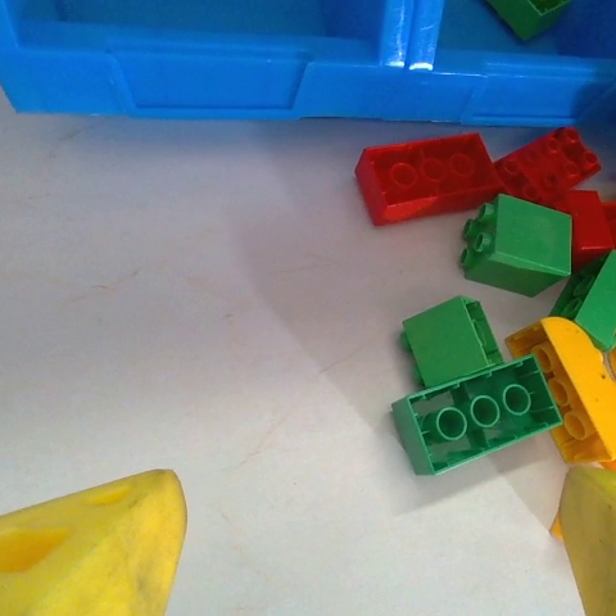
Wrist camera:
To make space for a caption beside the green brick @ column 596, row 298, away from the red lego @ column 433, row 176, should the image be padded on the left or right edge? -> right
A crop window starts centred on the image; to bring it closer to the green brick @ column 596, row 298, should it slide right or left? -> right
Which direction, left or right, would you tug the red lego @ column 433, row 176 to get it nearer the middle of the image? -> left
